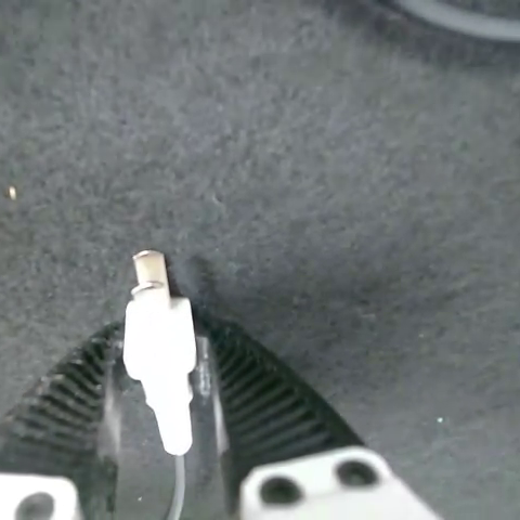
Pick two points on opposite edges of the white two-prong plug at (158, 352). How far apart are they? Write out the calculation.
True size ≈ 1.8 cm
Edges: (122, 351), (196, 355)
Size in pixels = √((196 - 122)² + (355 - 351)²) = 74 px
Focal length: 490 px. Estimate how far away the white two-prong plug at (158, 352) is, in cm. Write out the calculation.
Depth = focal length · true size / size in pixels = 490 · 1.8 / 74 = 11.9 cm
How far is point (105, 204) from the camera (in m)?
0.124
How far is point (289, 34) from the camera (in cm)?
10.4
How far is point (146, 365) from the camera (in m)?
0.116
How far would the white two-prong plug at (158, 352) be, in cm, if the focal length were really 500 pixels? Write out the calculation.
Depth = focal length · true size / size in pixels = 500 · 1.8 / 74 = 12.2 cm
